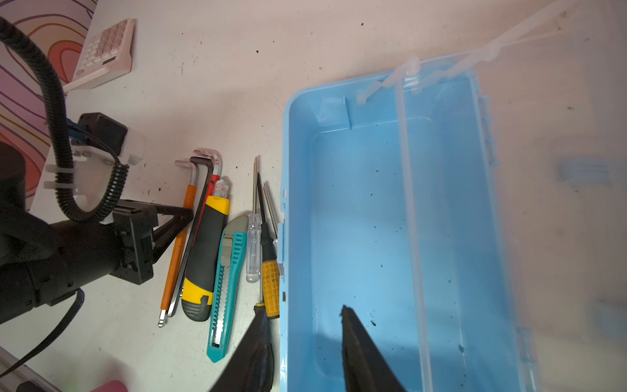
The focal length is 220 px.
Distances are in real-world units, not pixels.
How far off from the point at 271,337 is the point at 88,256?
0.188 meters

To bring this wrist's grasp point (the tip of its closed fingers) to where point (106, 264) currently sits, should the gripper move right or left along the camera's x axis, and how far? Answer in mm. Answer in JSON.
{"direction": "left", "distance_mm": 177}

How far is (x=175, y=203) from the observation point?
32.5 centimetres

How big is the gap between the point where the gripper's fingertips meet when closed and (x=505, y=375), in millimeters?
150

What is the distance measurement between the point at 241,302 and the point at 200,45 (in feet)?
1.255

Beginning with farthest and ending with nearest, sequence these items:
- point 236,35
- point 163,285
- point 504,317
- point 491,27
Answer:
point 236,35
point 163,285
point 491,27
point 504,317

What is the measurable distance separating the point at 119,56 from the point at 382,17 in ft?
1.457

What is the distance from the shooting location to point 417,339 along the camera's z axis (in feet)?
0.667

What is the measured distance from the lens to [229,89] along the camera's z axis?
13.04 inches

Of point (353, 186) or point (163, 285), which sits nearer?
point (353, 186)

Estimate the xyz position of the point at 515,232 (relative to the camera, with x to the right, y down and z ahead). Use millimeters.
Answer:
(193, 31, 196)

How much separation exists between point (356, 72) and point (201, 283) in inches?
12.19

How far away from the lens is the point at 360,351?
6.8cm

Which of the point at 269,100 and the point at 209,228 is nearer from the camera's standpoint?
the point at 209,228

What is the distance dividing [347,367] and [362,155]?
8.04 inches

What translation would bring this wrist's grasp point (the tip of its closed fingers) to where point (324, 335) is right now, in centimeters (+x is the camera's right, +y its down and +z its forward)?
(2.5, 8.6, 13.4)

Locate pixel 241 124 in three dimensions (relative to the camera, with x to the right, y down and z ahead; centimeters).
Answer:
(-8.5, -9.4, 31.3)

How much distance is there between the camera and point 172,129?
35.3 centimetres

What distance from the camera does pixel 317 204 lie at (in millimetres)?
255

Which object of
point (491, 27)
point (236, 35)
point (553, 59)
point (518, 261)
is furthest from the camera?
point (236, 35)

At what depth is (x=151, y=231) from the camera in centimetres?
21.8

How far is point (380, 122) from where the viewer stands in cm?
24.9

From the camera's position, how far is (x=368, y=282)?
8.83 inches

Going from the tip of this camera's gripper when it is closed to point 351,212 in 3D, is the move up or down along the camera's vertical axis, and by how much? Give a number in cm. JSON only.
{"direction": "up", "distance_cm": 3.3}

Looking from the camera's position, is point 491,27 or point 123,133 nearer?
point 123,133

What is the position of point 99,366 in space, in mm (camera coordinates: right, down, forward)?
(-289, 229, 313)

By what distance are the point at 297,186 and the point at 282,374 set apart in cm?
14.4
